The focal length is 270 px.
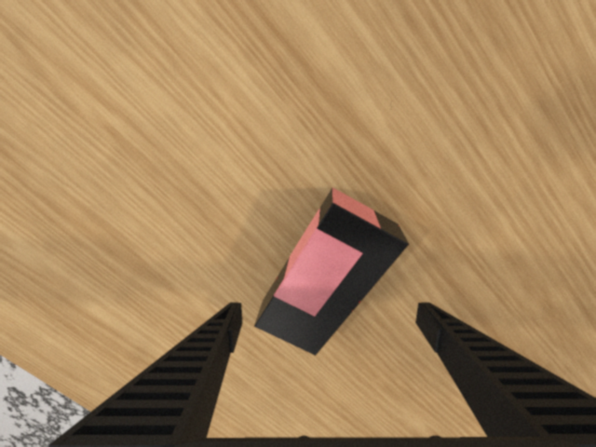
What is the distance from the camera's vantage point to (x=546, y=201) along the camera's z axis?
161mm

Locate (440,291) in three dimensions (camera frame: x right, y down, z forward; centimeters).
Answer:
(10.1, 4.8, 19.3)

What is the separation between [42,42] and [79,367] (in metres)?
0.28

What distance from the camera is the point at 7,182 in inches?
7.67

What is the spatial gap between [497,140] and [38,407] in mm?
2343

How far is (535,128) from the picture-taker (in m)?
0.15

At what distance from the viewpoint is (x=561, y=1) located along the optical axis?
0.12 m

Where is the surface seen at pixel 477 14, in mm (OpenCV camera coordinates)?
(84, -98, 129)

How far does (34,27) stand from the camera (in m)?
0.15

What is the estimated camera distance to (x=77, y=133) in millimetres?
174

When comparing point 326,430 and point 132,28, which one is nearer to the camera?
point 132,28

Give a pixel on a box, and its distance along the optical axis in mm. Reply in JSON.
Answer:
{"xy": [330, 272], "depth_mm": 163}

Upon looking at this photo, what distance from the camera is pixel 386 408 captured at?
251mm

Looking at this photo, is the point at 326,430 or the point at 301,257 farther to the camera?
the point at 326,430

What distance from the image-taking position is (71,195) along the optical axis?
0.634 ft

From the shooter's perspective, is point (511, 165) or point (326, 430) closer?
point (511, 165)

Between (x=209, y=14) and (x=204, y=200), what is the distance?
10.3 centimetres

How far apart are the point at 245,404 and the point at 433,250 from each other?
0.762 feet
